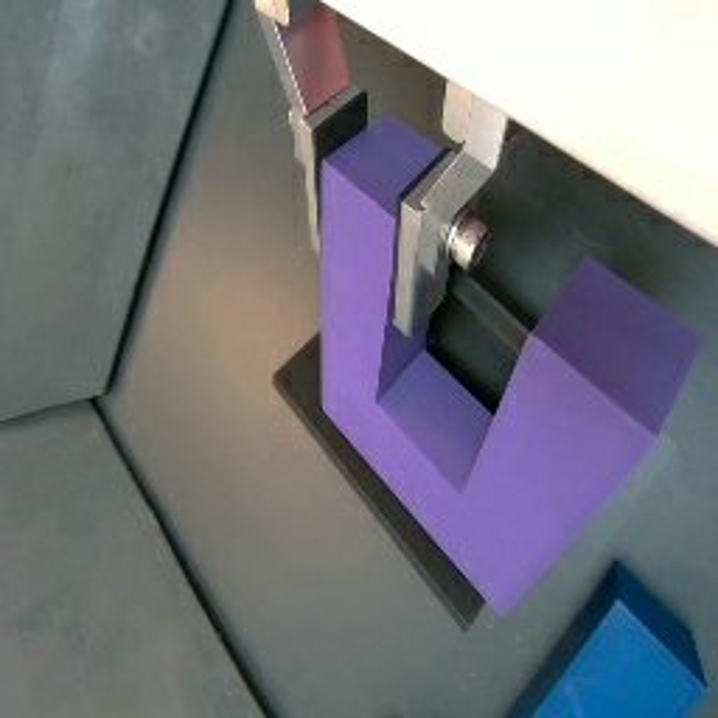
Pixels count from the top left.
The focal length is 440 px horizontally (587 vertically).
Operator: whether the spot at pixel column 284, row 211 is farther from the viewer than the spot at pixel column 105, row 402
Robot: No.
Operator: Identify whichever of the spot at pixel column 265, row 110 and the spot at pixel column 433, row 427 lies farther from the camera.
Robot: The spot at pixel column 265, row 110.
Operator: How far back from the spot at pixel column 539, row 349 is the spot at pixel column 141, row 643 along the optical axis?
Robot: ~18.0 centimetres.
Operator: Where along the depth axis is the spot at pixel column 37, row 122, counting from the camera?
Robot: ~27.0 centimetres.
